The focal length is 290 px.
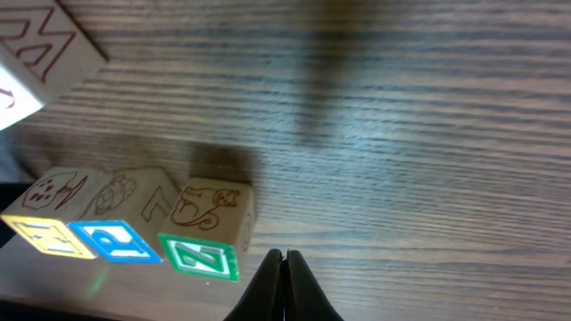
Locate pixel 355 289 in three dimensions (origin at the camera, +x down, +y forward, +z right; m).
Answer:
(0.079, 0.174, 0.044)

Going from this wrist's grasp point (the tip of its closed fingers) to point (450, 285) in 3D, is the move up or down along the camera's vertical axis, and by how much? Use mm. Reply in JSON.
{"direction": "down", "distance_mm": 34}

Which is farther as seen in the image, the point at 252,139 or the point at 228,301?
the point at 228,301

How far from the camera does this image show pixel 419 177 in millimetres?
109

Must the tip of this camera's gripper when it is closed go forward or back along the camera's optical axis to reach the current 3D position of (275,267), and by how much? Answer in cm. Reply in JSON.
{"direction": "back", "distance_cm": 1.7}

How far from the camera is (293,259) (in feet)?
0.273

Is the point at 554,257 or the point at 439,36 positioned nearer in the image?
the point at 439,36

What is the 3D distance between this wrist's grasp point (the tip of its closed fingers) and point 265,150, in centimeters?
4.2

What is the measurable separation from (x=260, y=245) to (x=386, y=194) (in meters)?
0.076

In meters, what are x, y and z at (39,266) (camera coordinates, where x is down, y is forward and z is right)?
(0.088, 0.235, -0.199)

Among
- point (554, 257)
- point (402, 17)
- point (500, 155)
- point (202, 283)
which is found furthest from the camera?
point (202, 283)

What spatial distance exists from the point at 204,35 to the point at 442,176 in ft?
0.312

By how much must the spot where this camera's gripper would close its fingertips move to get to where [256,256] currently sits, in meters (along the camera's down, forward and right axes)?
(0.021, 0.073, -0.015)

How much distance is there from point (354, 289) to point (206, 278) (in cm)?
9.9

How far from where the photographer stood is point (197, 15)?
82mm

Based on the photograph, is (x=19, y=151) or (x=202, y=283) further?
(x=202, y=283)

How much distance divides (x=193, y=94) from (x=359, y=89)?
0.056m

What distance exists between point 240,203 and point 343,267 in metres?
0.077

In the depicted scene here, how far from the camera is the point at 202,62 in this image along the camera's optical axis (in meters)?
0.091

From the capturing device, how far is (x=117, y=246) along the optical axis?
0.390ft

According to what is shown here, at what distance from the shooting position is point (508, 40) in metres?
0.074

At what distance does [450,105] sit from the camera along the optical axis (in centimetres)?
8.8

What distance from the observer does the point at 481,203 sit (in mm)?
112

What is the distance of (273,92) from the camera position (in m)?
0.095

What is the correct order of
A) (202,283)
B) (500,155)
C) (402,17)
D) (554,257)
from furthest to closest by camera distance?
(202,283) > (554,257) > (500,155) > (402,17)

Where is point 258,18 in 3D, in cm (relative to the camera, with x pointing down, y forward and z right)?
(-3.9, 8.0, -0.7)

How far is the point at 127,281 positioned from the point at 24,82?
201mm
